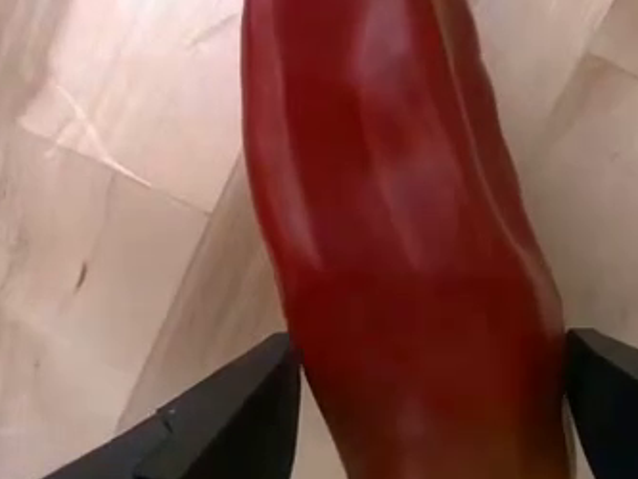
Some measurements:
Q: What is the true 3D distance from pixel (273, 453) to the long dark-red chili pepper located at (405, 288)?
A) 3.2 cm B) 20.3 cm C) 6.0 cm D) 11.0 cm
A: A) 3.2 cm
Q: Please report the distance between the lens and pixel (353, 46).
A) 4.8 cm B) 3.0 cm C) 7.8 cm D) 12.6 cm
A: C) 7.8 cm
Q: Judging by depth only, is pixel (353, 106) nearer to the viewer than pixel (159, 169)?
A) Yes B) No
A: A) Yes
Q: Please report the distance between the lens and the long dark-red chili pepper located at (405, 288).
A) 5.6 cm B) 11.9 cm C) 3.9 cm D) 8.2 cm
A: D) 8.2 cm
Q: Can you measure pixel (359, 156) to pixel (159, 169)?
A) 18.8 cm B) 9.6 cm C) 2.5 cm D) 4.9 cm
A: D) 4.9 cm
Q: closer one? pixel (211, 343) / pixel (359, 156)
A) pixel (211, 343) B) pixel (359, 156)
A: B) pixel (359, 156)
Q: Which is farther away in this picture, pixel (273, 453) or pixel (22, 462)?
A) pixel (273, 453) B) pixel (22, 462)
A: B) pixel (22, 462)
